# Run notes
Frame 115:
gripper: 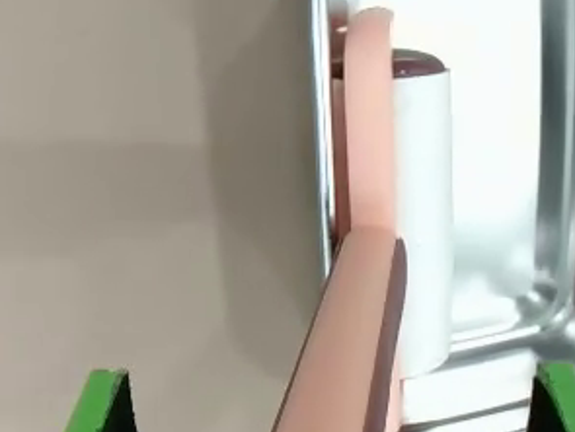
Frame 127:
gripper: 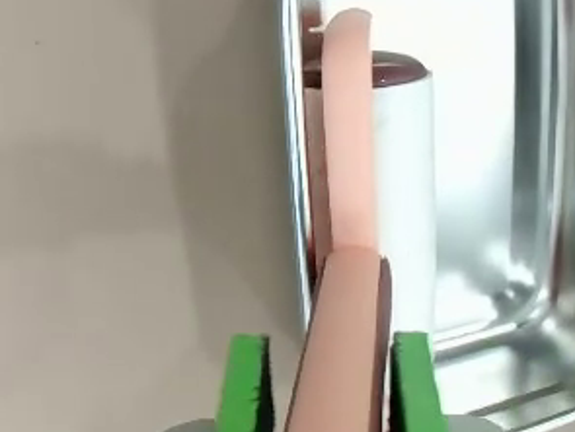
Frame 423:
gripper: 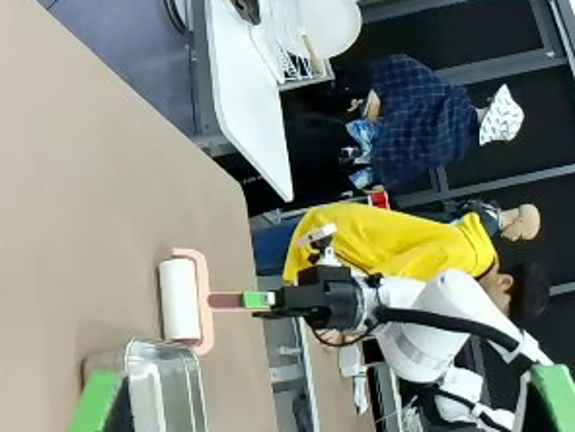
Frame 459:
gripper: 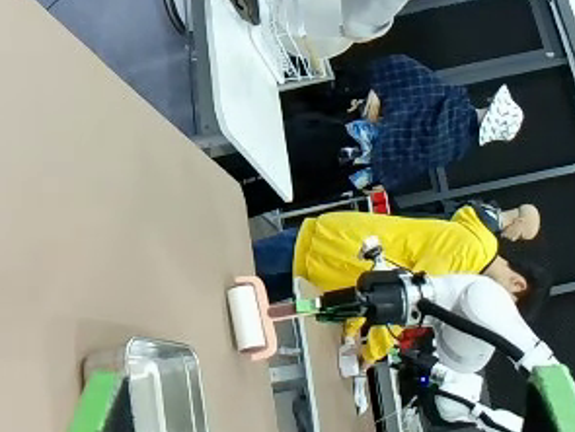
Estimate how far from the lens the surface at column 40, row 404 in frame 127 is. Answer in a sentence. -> It's about 24.6 cm away.
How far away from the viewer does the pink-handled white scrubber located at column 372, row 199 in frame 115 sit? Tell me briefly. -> Depth: 19.0 cm.
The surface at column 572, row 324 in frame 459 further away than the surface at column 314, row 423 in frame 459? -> yes
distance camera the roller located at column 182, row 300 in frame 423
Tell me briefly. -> About 85.2 cm from the camera.
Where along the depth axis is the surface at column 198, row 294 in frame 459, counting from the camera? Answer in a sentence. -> I'd say 100.1 cm.
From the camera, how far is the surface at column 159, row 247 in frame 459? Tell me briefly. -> Looks like 89.2 cm.
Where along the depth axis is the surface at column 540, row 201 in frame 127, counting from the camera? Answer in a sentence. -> It's roughly 26.6 cm from the lens.
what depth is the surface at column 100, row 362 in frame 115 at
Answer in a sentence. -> That's 25.8 cm.
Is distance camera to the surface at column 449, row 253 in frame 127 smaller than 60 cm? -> yes
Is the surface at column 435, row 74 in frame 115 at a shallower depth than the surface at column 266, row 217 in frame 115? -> yes
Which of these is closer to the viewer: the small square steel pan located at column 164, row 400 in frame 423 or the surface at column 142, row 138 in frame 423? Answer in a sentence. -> Pretty sure it's the small square steel pan located at column 164, row 400 in frame 423.
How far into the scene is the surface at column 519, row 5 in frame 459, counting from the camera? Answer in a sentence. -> I'd say 537.6 cm.
